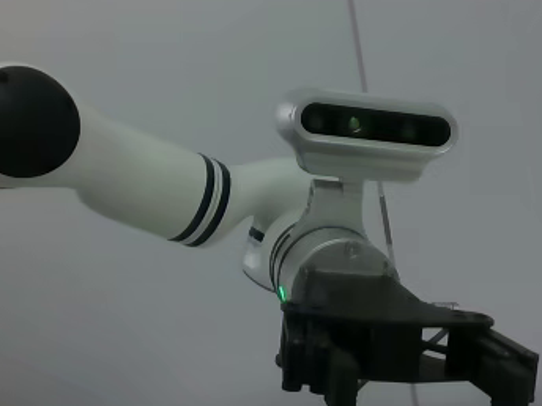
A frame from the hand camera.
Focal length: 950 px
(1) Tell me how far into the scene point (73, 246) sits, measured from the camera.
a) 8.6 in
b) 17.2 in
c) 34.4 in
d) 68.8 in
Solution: c
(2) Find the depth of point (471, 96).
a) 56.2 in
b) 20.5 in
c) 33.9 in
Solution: c
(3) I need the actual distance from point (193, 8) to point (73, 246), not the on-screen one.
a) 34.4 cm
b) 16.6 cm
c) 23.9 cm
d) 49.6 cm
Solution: c
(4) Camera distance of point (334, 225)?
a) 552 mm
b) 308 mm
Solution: a
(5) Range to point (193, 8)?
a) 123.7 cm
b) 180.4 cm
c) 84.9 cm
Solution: c
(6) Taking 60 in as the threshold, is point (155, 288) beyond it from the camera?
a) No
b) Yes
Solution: a
